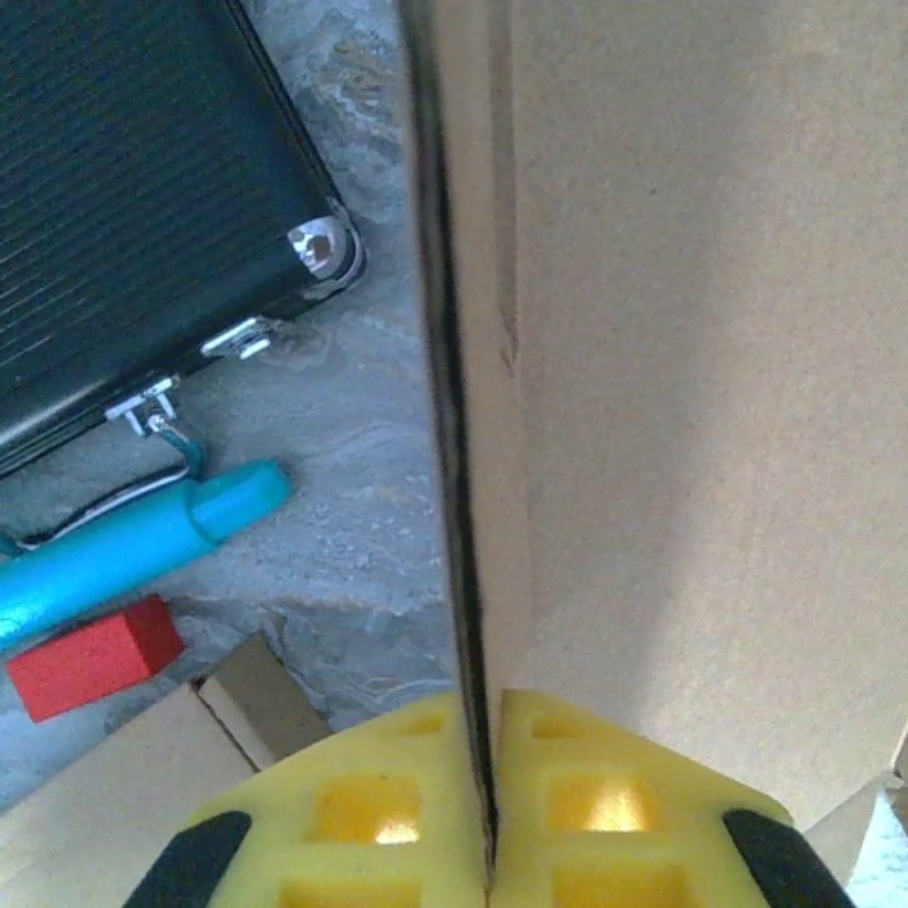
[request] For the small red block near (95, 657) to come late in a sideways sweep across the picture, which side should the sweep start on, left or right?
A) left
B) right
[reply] B
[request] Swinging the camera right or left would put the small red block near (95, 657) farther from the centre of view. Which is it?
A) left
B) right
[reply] B
